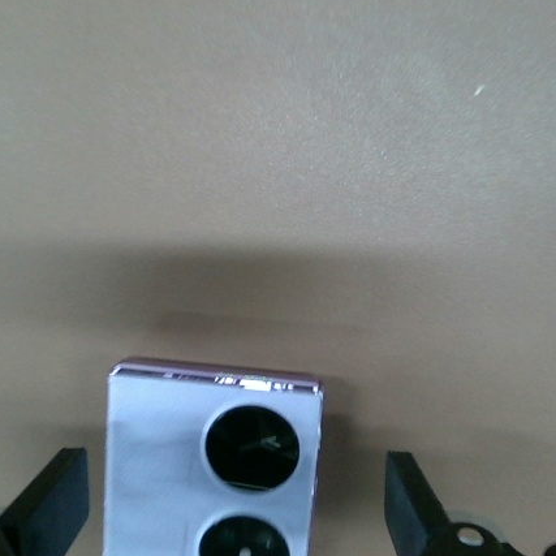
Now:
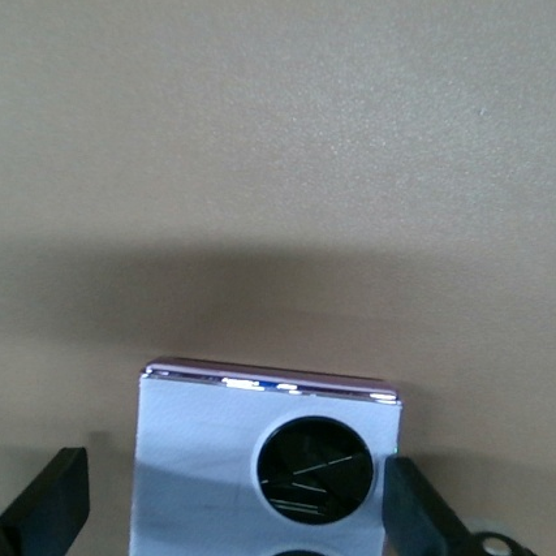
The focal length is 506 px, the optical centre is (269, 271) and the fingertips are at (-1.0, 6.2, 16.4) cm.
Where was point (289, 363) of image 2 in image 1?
[234, 362]
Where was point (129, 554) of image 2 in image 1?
[104, 519]
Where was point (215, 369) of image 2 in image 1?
[171, 366]
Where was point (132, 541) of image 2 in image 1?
[106, 508]
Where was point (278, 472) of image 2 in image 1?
[223, 450]
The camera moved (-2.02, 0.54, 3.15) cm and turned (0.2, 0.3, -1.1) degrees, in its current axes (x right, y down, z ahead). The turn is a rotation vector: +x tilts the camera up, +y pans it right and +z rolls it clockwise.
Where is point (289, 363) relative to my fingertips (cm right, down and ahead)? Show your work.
In image 1: (234, 362)
Lens distortion: small
With the camera's turn undone = (234, 362) rotated by (-0.2, -0.3, 1.1) degrees = (230, 363)
Parallax in x = 230 - 289 = -59 px
Pixels from centre = 230 - 269 = -39 px
Depth = (focal length * move right - pixels from centre * move ahead) / parallax = (506 * (-2.02) - (-39) * 3.15) / (-59) = (-1022.12 - (-122.85)) / (-59) = -899.27 / (-59) = 15.2 cm
Right of the camera = (x - centre x) * depth / focal length = (289 - 269) * 15.2 / 506 = 0.6 cm
Down from the camera = (y - centre y) * depth / focal length = (363 - 271) * 15.2 / 506 = 2.8 cm
From the fingertips = (right, down, depth) - fingertips = (0.6, 2.8, 15.2) - (-1.0, 6.2, 16.4) = (1.6, -3.4, -1.2) cm
Between the fingers? no
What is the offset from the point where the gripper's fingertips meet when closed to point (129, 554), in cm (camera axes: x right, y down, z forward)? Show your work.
In image 1: (104, 519)
Lens distortion: small
With the camera's turn undone = (104, 519) rotated by (-0.2, -0.3, 1.1) degrees = (96, 518)
Parallax in y = 518 - 554 = -36 px
Pixels from centre = 518 - 271 = 247 px
Depth = (focal length * move down - pixels from centre * move ahead) / parallax = (506 * 0.54 - 247 * 3.15) / (-36) = (273.24 - 778.05) / (-36) = -504.81 / (-36) = 14.0 cm
Right of the camera = (x - centre x) * depth / focal length = (129 - 269) * 14.0 / 506 = -3.9 cm
Down from the camera = (y - centre y) * depth / focal length = (554 - 271) * 14.0 / 506 = 7.8 cm
From the fingertips = (right, down, depth) - fingertips = (-3.9, 7.8, 14.0) - (-1.0, 6.2, 16.4) = (-2.9, 1.6, -2.4) cm
Between the fingers? maybe
